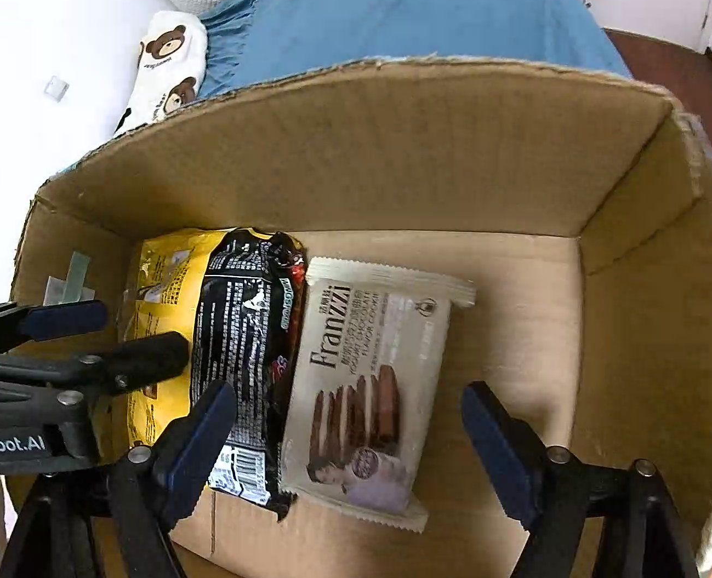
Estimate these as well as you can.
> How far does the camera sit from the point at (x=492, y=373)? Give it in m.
about 0.147 meters
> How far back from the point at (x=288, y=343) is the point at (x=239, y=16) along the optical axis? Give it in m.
about 0.716 meters
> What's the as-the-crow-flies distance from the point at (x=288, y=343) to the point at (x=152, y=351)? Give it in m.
about 0.064 meters
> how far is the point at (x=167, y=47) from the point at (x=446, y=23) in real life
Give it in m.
about 0.874 meters
